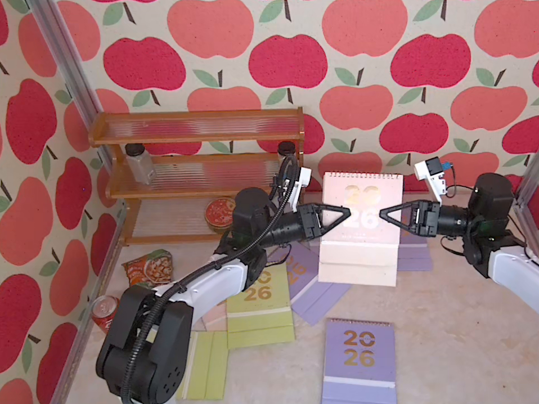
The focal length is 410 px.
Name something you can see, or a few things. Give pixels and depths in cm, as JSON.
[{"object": "glass jar", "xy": [140, 160], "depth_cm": 98.4}]
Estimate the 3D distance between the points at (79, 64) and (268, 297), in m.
0.70
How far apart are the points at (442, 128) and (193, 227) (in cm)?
73.4
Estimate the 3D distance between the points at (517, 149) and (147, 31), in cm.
99.7
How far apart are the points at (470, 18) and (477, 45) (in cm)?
7.0
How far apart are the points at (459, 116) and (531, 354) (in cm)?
60.6
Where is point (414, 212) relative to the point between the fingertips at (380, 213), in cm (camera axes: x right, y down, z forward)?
5.8, 0.0, -2.5
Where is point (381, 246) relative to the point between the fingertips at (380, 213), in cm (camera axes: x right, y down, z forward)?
0.2, 6.4, -0.3
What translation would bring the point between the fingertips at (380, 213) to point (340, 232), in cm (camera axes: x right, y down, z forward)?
-7.9, 3.7, -0.5
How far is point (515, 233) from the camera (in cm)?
114.9
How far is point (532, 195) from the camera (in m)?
1.24
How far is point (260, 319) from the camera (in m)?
0.97
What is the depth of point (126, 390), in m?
0.51
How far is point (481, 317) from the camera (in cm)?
98.3
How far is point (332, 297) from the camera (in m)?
1.01
